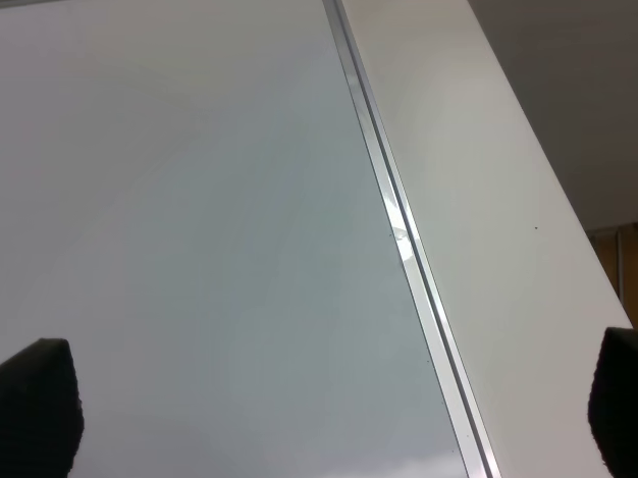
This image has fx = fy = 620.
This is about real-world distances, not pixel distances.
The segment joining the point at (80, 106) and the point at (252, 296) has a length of 24.2 cm.
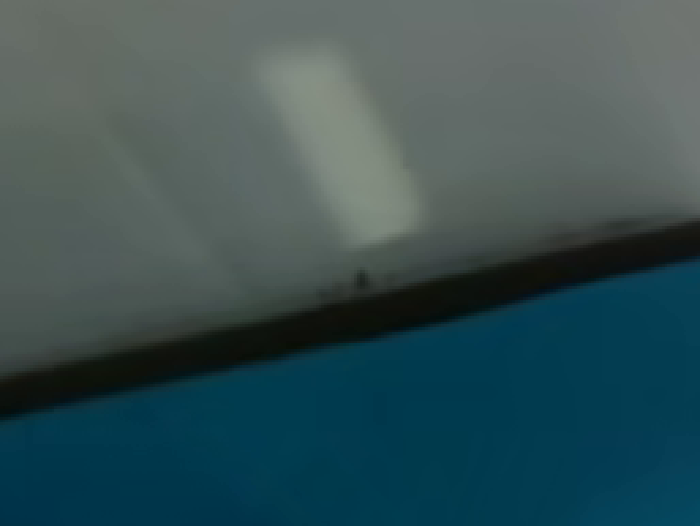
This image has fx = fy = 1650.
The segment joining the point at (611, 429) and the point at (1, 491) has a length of 4.2 cm.
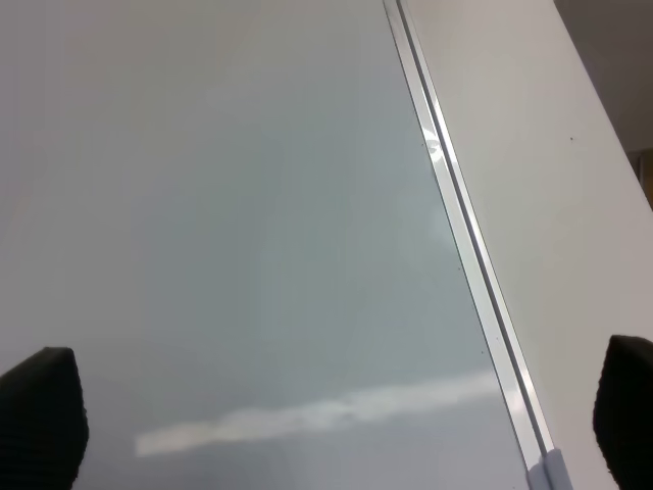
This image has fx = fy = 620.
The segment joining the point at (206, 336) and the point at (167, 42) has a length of 25.0 cm.
